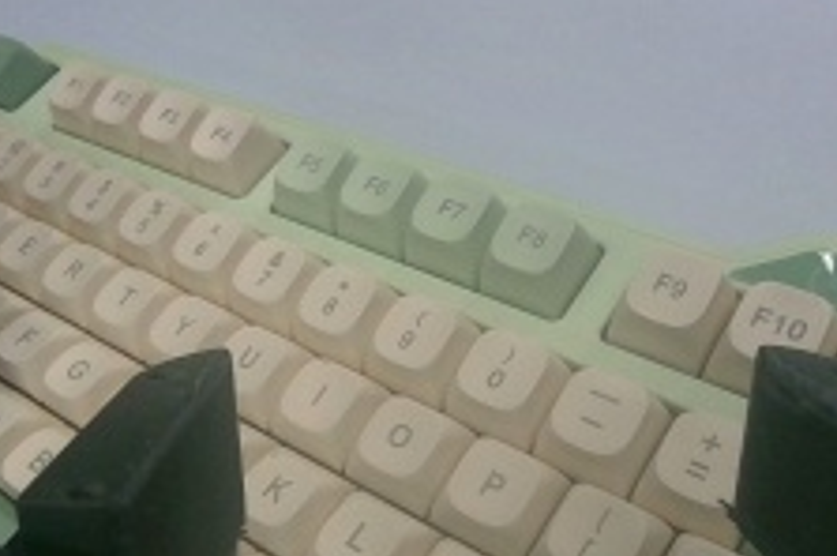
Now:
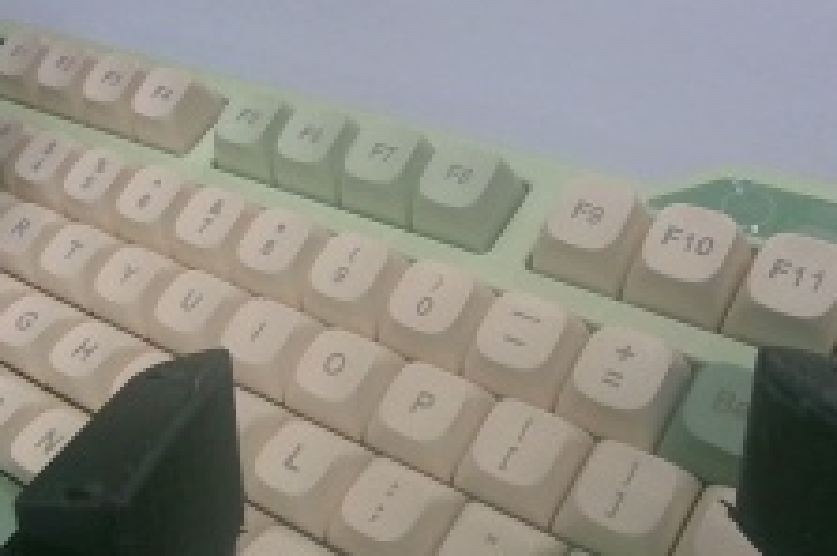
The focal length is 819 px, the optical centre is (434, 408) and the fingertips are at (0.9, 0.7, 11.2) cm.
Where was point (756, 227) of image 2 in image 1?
out of view
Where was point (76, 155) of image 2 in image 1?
[133, 196]
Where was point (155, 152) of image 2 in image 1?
[212, 193]
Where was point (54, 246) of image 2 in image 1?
[108, 290]
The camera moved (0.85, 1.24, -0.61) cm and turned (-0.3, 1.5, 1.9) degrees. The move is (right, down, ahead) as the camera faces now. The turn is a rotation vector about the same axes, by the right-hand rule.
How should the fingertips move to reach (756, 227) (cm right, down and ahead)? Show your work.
Same point in image 1: out of view, so can't triangulate
Estimated depth ≈ 15.0 cm
Right of the camera = (x − centre x) × depth ÷ focal length = (756 − 434) × 15.0 ÷ 819 = 5.9 cm
Down from the camera = (y − centre y) × depth ÷ focal length = (227 − 408) × 15.0 ÷ 819 = -3.3 cm
Offset = (right, down, depth) − fingertips = (5.9, -3.3, 15.0) − (0.9, 0.7, 11.2) = (5.0, -4.0, 3.8) cm
If I closed now, would that point be between the fingertips? no
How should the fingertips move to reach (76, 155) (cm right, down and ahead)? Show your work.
Same point in image 1: (133, 196)
Lens distortion: small
Without the rotation = (133, 196) rotated by (0.3, -1.5, -1.9) degrees = (101, 200)
Disparity in y = 200 − 155 = 45 px
Pixels from centre = 200 − 408 = -208 px
Depth = (focal length × move down − pixels from centre × move ahead) ÷ disparity = (819 × 1.24 − (-208) × (-0.61)) ÷ 45 = (1015.56 − 126.88) ÷ 45 = 888.68 ÷ 45 = 19.7 cm
Right of the camera = (x − centre x) × depth ÷ focal length = (76 − 434) × 19.7 ÷ 819 = -8.6 cm
Down from the camera = (y − centre y) × depth ÷ focal length = (155 − 408) × 19.7 ÷ 819 = -6.1 cm
Offset = (right, down, depth) − fingertips = (-8.6, -6.1, 19.7) − (0.9, 0.7, 11.2) = (-9.5, -6.8, 8.5) cm
If I closed now, would that point be between the fingertips? no
